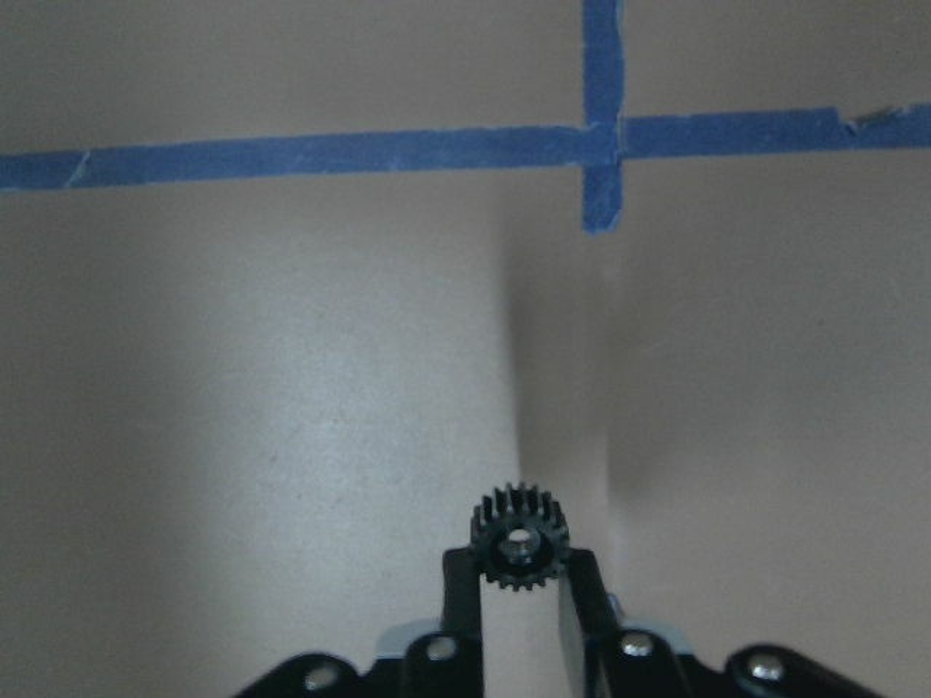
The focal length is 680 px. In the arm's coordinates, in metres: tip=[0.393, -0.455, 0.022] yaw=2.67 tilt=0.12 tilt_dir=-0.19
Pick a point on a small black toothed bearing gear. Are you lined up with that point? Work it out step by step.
Small black toothed bearing gear: pixel (518, 546)
Spot straight below the gripper: (518, 592)
Offset right in the picture ≈ 0.000 m
Offset up in the picture ≈ 0.011 m
Picture right, in the arm's axes = (cos(yaw), sin(yaw)) = (cos(2.67), sin(2.67)) = (-0.891, 0.454)
Picture up, in the arm's axes = (-sin(yaw), cos(yaw)) = (-0.454, -0.891)
Move = offset right × picture right + offset up × picture up = 0.000 × (-0.891, 0.454) + 0.011 × (-0.454, -0.891) = (-0.005, -0.010) m
New position = tip + move = (0.393, -0.455) + (-0.005, -0.010) = (0.388, -0.465) m
Distance to move = √((-0.005)² + (-0.010)²) = 0.011 m
Lined up (within 0.02 m)? 0.011 < 0.02, so yes
